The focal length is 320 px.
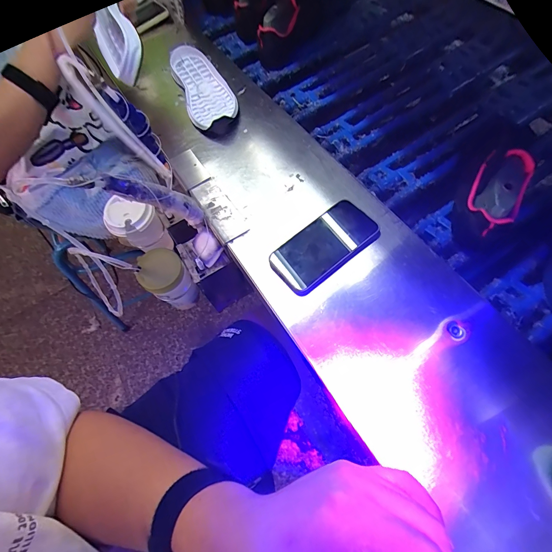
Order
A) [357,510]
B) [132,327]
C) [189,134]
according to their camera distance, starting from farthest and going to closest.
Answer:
[132,327]
[189,134]
[357,510]

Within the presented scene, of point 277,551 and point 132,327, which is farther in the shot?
point 132,327

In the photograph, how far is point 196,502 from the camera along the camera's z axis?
21.2 cm

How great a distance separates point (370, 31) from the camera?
32.27 inches

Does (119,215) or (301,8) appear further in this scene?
(301,8)

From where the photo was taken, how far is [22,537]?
20.8cm

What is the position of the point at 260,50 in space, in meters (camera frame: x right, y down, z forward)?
(-0.035, -0.510, 0.718)

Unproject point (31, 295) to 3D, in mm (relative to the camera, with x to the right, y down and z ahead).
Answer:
(-1151, 93, 1499)

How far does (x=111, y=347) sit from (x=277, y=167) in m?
1.10

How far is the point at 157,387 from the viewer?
0.57 meters

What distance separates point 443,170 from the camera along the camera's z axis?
575 mm

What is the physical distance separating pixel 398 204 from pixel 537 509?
0.44 metres

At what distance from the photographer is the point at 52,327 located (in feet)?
4.57

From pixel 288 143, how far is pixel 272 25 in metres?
0.30

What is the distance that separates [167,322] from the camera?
1.30 meters

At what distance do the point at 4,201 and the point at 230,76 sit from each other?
23.66 inches

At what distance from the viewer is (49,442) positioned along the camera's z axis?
0.26 metres

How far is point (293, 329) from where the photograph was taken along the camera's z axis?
26.04 inches

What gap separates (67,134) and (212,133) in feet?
1.01

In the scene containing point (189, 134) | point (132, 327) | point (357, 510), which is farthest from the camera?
point (132, 327)

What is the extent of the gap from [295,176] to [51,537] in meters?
0.53

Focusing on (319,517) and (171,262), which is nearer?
(319,517)

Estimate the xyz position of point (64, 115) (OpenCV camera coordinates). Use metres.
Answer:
(-0.449, -0.340, 0.673)
